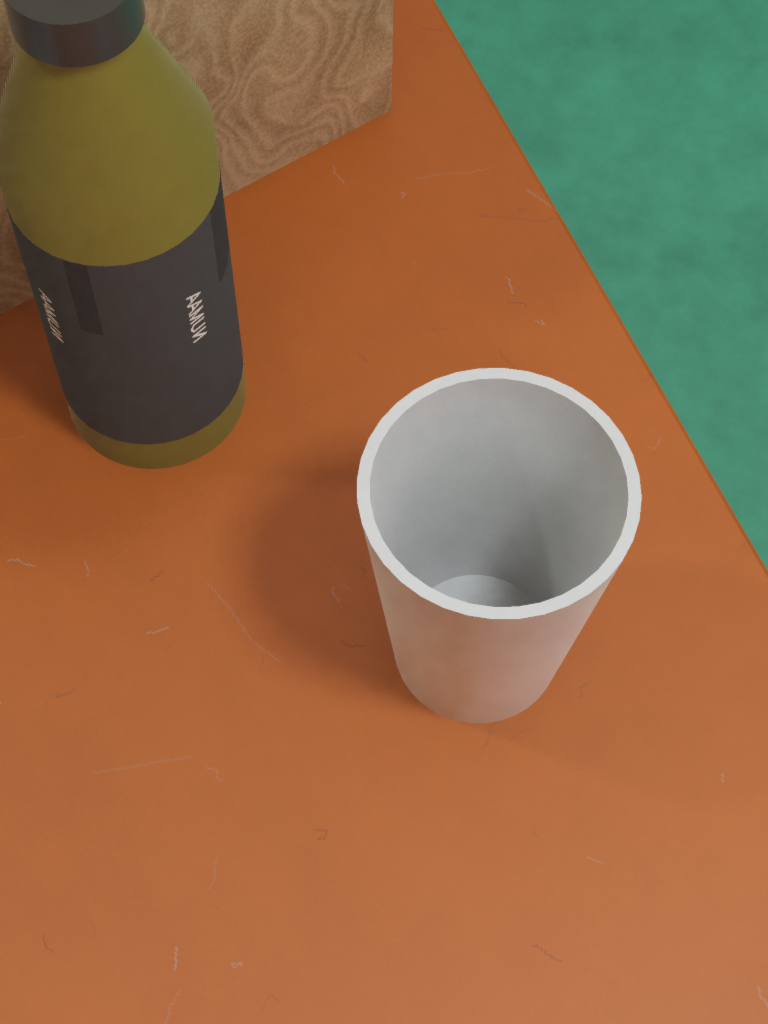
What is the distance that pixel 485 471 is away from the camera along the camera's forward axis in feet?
1.451

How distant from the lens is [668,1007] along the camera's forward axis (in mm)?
434

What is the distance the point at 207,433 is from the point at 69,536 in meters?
0.050

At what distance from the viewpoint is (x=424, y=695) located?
462mm

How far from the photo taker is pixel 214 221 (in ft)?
1.401

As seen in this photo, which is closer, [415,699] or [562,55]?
[415,699]

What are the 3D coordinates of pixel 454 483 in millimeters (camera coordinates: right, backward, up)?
(19, -445, 7)

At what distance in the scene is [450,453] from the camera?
1.418 ft

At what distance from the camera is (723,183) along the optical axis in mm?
1620

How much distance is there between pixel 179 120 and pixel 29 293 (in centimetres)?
15.0

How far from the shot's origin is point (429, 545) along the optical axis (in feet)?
1.521

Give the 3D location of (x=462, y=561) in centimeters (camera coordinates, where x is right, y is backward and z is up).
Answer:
(2.2, -47.9, -1.4)

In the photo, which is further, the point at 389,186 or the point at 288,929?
the point at 389,186

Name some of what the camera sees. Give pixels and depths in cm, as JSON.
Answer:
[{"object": "cup", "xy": [493, 533], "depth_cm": 46.6}]

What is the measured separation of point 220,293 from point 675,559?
0.153m

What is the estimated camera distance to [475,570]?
0.483 metres

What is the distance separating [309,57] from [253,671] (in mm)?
190

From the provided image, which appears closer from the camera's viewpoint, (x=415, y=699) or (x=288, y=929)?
(x=288, y=929)
